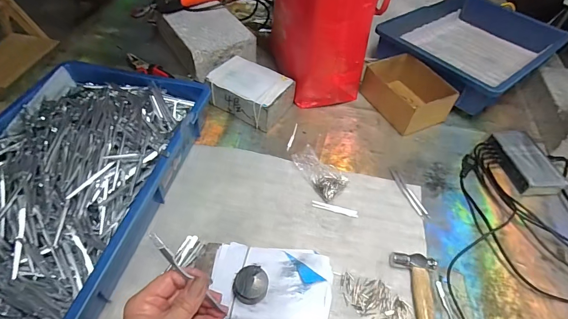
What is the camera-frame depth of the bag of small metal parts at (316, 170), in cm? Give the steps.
Opposite edges: (302, 150), (340, 194)
Physical span parallel to the image plane ≈ 9.5 cm
Span in pixels = √((340 - 302)² + (194 - 150)²) = 58 px
Focal length ≈ 330 px
Depth = focal length · physical span / span in pixels = 330 · 9.5 / 58 = 54.1 cm
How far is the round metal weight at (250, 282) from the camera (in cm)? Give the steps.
Opposite edges: (251, 264), (250, 305)
Physical span parallel to the image plane ≈ 4.7 cm
Span in pixels = √((251 - 250)² + (305 - 264)²) = 41 px
Depth = focal length · physical span / span in pixels = 330 · 4.7 / 41 = 37.8 cm
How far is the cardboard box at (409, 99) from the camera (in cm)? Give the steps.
Opposite edges: (369, 62), (441, 122)
Physical span parallel to the image plane ≈ 18.8 cm
Span in pixels = √((441 - 369)² + (122 - 62)²) = 94 px
Depth = focal length · physical span / span in pixels = 330 · 18.8 / 94 = 66.0 cm
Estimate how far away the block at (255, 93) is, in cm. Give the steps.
Opposite edges: (210, 71), (287, 110)
Physical span parallel to the image plane ≈ 17.0 cm
Span in pixels = √((287 - 210)² + (110 - 71)²) = 86 px
Depth = focal length · physical span / span in pixels = 330 · 17.0 / 86 = 65.2 cm
